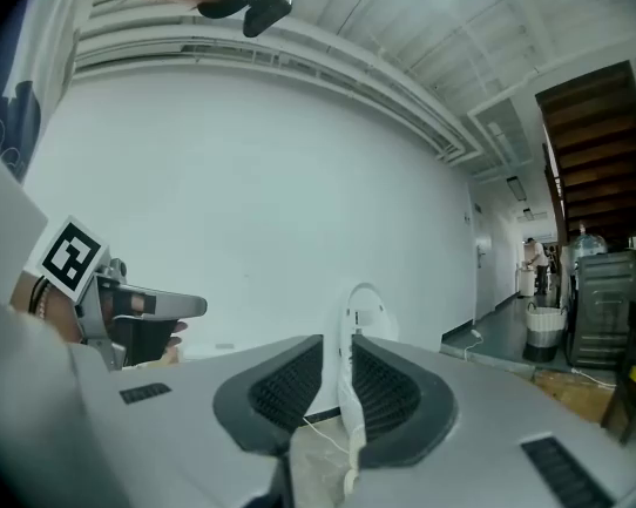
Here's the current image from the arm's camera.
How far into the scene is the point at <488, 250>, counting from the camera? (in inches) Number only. 88.9
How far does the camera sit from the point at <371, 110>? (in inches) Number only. 55.9
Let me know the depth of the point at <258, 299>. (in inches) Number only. 36.9
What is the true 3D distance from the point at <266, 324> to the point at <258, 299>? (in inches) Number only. 5.7
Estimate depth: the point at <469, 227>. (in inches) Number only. 77.9
